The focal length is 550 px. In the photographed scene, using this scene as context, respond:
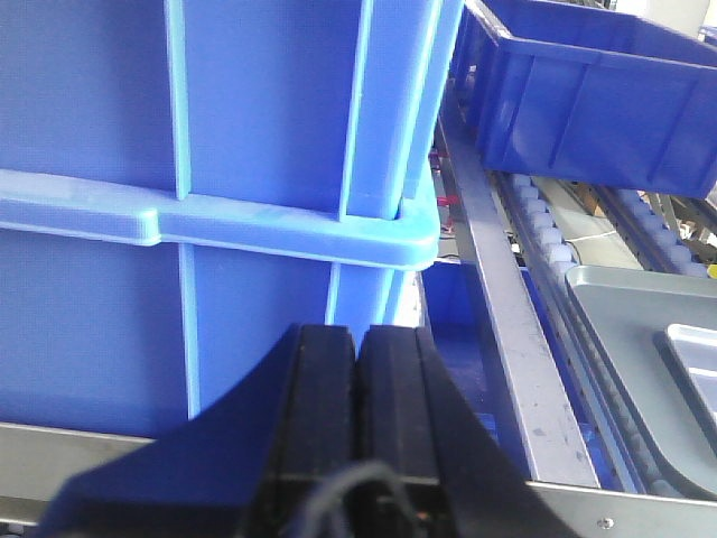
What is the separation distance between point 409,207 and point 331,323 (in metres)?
0.067

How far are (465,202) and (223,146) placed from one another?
1.350ft

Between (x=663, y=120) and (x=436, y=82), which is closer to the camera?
(x=436, y=82)

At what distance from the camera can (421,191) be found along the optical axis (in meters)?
0.257

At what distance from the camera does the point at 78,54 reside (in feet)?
0.681

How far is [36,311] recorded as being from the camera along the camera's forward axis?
10.55 inches

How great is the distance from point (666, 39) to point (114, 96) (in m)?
0.886

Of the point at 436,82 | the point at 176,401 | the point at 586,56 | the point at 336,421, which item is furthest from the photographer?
the point at 586,56

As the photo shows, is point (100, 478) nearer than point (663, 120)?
Yes

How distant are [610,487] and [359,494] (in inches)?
13.95

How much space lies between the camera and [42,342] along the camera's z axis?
0.915 feet

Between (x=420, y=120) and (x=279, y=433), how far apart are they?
0.562 feet

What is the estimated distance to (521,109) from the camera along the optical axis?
0.665 m

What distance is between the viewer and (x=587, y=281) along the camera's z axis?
1.689 ft

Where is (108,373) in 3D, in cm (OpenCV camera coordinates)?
(-12.2, 6.7, 28.8)

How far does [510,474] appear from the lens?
7.2 centimetres

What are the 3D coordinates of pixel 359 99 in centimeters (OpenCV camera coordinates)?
(0.5, -5.4, 20.6)

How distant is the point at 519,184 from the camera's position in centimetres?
70.3

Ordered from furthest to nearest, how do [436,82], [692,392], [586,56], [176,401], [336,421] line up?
[586,56], [692,392], [176,401], [436,82], [336,421]

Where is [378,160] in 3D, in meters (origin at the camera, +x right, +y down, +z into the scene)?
(0.013, -0.034, 0.221)

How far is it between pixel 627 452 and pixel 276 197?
289mm

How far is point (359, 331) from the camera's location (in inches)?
10.76

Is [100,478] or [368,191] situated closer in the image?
[100,478]
